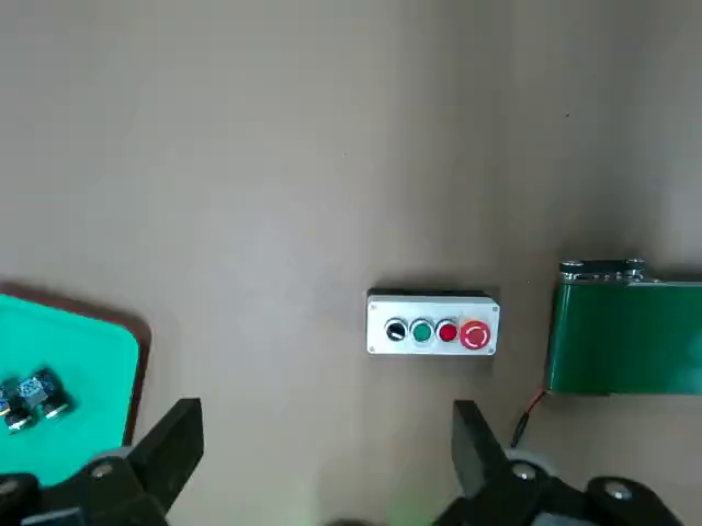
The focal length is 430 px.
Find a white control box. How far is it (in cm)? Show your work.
Location: (459, 326)
Opposite edges: (366, 323), (498, 326)
Size in the image = sqrt((498 - 366)^2 + (326 - 323)^2) = 132 px
Real size ≈ 17.1 cm
Depth = focal length * real size / size in the image = 430 * 17.1 / 132 = 55.7 cm
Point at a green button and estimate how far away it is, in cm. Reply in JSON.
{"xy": [420, 331], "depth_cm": 54.4}
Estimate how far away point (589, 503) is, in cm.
9.1
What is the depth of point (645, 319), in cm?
55.2
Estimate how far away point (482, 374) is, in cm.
63.8
